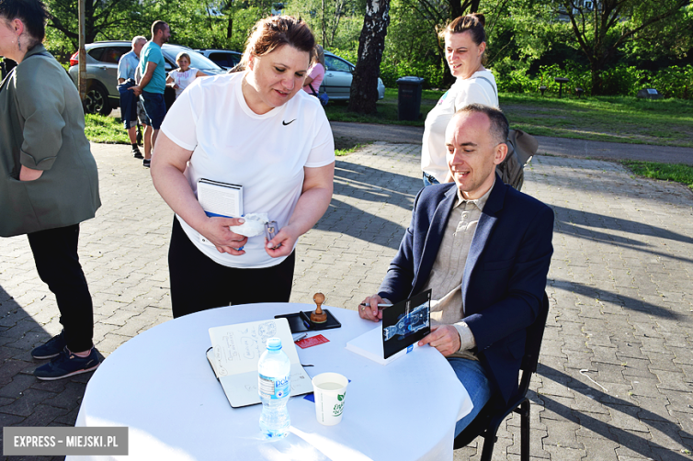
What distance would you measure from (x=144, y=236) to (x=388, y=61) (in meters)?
24.7

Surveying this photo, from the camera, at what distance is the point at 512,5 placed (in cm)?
2442

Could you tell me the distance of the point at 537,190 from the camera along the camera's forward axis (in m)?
8.18

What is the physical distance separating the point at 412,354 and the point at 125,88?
8434mm

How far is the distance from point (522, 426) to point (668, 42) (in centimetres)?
2939

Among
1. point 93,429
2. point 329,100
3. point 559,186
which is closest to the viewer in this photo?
point 93,429

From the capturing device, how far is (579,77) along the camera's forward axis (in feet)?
84.5

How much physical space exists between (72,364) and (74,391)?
18cm

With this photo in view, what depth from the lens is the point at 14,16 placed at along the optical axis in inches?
106

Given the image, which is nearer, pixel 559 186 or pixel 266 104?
pixel 266 104

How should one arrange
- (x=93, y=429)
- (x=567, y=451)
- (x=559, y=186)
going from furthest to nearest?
1. (x=559, y=186)
2. (x=567, y=451)
3. (x=93, y=429)

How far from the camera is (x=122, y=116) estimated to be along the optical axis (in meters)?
10.2

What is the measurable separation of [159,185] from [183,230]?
0.86ft

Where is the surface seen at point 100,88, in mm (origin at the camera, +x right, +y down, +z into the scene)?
(-5727, -3308, 12436)

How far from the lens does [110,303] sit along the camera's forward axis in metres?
4.17

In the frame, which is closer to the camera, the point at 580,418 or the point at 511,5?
the point at 580,418

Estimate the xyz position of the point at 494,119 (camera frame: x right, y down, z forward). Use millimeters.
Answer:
(649, -484, 2335)

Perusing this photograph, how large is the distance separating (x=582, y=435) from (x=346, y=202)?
474 cm

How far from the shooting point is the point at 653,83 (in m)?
25.2

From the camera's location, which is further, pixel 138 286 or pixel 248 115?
pixel 138 286

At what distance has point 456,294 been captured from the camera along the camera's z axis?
2337mm

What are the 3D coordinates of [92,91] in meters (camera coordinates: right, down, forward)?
(-5.99, -3.28, 12.58)

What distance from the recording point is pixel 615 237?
243 inches
